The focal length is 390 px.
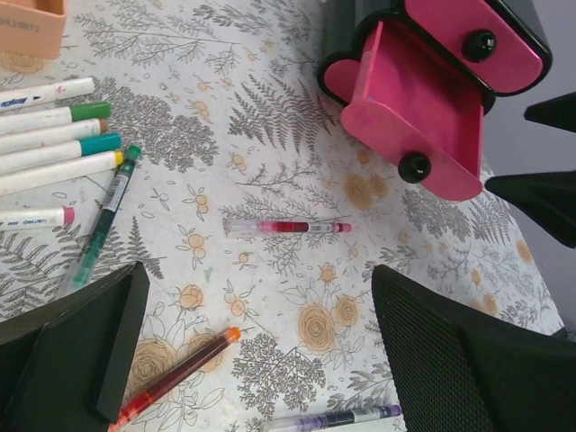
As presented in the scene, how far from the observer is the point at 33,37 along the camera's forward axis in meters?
0.258

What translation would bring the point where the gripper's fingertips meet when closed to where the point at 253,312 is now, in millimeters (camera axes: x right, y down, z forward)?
(-16, 56, 153)

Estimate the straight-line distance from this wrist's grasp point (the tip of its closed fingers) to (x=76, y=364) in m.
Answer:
0.073

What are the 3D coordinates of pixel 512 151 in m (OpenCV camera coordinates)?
(0.406, -0.117, 0.726)

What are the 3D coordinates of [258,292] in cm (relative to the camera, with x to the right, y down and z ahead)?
(-2.4, 6.2, 31.1)

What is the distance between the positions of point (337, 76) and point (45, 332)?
43.0 cm

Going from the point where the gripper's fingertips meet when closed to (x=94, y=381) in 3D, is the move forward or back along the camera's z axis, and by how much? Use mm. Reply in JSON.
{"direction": "back", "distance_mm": 49}

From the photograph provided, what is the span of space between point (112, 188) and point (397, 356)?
22.0 cm

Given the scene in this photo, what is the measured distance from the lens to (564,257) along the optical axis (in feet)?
2.246

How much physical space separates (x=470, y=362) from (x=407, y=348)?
0.116ft

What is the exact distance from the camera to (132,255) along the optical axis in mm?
261

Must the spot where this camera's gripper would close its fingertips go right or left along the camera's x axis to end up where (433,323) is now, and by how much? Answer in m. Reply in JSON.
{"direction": "right", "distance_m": 0.048}

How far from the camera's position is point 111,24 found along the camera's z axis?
0.326 meters

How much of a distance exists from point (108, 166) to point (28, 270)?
0.288 feet

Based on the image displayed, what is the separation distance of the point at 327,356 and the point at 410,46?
0.361m

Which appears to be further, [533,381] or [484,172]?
[484,172]

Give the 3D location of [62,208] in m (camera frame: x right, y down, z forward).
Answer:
(-0.142, -0.005, 0.234)

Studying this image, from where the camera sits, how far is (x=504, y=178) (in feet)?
1.046

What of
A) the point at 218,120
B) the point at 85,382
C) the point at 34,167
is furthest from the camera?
the point at 218,120

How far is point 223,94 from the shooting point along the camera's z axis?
37.4 centimetres

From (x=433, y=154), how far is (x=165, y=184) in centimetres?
25.0

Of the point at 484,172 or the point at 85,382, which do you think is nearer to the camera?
the point at 85,382

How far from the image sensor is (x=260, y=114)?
39.4 centimetres

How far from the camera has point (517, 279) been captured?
58.5 cm

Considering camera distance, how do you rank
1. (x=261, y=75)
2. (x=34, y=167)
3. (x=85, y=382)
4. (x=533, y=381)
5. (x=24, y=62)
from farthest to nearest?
(x=261, y=75), (x=24, y=62), (x=34, y=167), (x=85, y=382), (x=533, y=381)

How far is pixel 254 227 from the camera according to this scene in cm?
32.3

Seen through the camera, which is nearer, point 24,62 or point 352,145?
point 24,62
